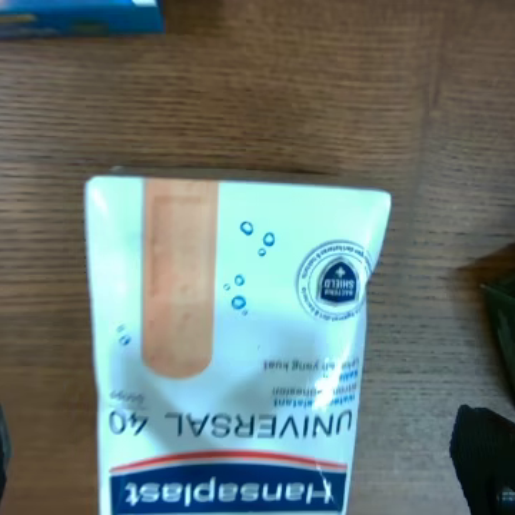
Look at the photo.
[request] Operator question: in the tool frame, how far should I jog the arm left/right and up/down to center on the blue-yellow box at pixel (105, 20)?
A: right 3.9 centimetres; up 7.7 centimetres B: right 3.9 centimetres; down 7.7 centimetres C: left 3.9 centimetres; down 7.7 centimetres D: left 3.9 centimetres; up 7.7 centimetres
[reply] D
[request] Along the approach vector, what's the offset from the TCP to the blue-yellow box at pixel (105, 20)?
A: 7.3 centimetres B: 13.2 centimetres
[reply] A
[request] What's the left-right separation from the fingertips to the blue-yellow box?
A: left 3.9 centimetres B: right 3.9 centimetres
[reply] A
